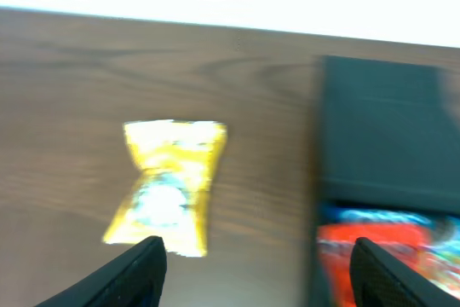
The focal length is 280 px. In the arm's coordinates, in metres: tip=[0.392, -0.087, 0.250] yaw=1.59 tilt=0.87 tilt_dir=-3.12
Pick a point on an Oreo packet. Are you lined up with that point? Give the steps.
Oreo packet: pixel (175, 146)
Spot straight below the gripper: (253, 268)
Gap right in the image: about -0.101 m
Gap up in the image: about 0.142 m
Image right, in the arm's axes = (cos(yaw), sin(yaw)) = (cos(1.59), sin(1.59)) = (-0.019, 1.000)
Image up, in the arm's axes = (-sin(yaw), cos(yaw)) = (-1.000, -0.019)
Move = gap right * image right + gap up * image up = -0.101 * (-0.019, 1.000) + 0.142 * (-1.000, -0.019) = (-0.140, -0.104) m
Target = tip + move = (0.392, -0.087) + (-0.140, -0.104) = (0.252, -0.191) m
Length of the move = sqrt((-0.140)^2 + (-0.104)^2) = 0.174 m
Lined up (within 0.02 m)? 0.174 >= 0.02, so no
